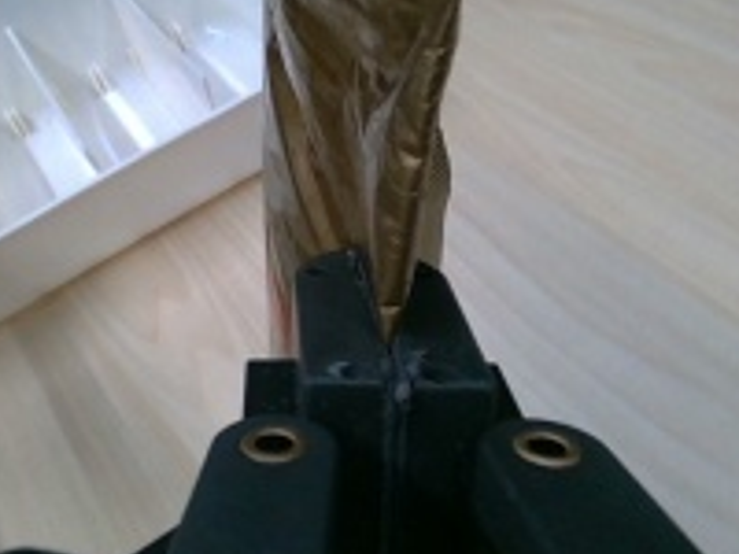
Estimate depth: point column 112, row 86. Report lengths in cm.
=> about 43.1 cm
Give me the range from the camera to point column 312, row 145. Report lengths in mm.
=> about 108 mm
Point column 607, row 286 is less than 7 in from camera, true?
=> no
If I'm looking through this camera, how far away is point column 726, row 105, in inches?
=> about 13.9 in
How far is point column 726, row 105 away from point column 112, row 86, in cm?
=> about 30.4 cm
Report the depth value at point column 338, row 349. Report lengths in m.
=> about 0.083 m
